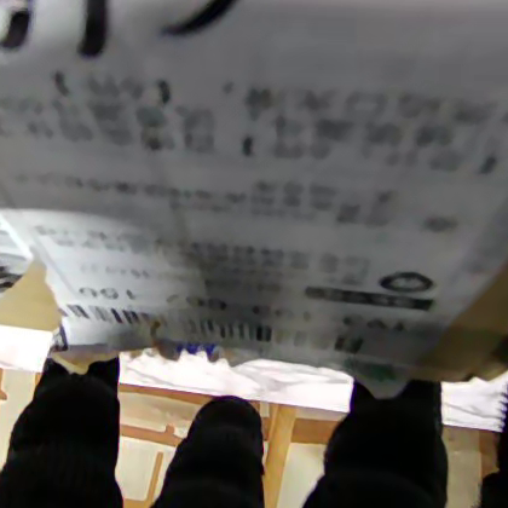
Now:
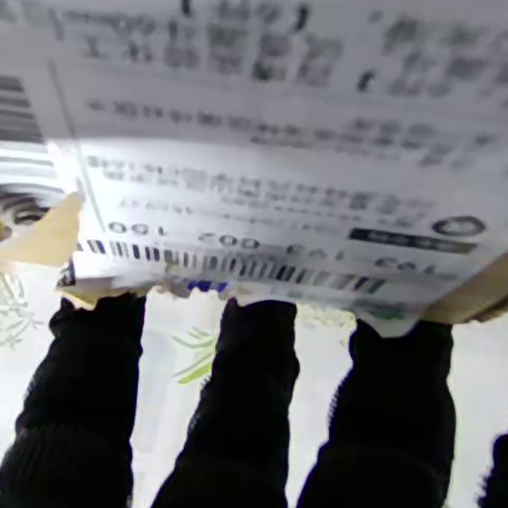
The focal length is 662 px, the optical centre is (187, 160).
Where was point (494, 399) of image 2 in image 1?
out of view
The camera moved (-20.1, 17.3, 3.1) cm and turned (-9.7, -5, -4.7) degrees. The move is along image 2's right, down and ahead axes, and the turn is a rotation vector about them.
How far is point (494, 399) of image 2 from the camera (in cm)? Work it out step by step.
Same point in image 1: out of view, so can't triangulate
Depth by eye: about 54.4 cm
